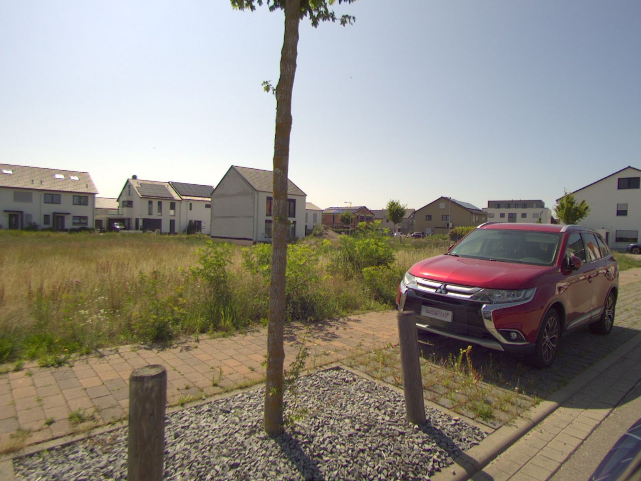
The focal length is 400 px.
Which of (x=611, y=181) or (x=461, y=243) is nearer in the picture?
(x=461, y=243)

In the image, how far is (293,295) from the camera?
260 inches

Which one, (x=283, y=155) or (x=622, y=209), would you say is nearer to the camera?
(x=283, y=155)

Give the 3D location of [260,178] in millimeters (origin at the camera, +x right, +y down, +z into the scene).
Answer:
(-7951, -7870, 52385)

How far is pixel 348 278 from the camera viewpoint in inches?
351

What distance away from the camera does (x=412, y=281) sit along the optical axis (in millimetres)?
5009

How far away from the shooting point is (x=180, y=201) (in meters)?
67.5

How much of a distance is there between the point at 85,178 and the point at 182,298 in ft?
217

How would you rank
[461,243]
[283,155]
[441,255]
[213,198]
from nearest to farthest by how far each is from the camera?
[283,155] → [441,255] → [461,243] → [213,198]

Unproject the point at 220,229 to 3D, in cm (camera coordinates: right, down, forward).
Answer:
(-1378, -141, 5506)

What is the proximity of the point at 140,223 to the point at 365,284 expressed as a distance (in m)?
62.7

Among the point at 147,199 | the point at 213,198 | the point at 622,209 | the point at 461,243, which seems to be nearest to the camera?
the point at 461,243

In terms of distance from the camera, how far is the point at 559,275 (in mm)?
4719

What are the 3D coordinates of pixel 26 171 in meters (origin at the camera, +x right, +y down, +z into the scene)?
(-42.45, -9.55, 57.01)

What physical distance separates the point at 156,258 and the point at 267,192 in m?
29.0

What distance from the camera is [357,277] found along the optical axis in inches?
331

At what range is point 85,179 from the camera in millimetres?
61163

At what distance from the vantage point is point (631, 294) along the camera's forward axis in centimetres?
1077

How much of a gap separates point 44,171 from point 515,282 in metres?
70.3

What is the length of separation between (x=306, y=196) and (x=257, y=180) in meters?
6.86

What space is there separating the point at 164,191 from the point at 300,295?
2612 inches

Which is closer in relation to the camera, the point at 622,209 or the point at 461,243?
the point at 461,243

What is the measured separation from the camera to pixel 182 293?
19.2 feet
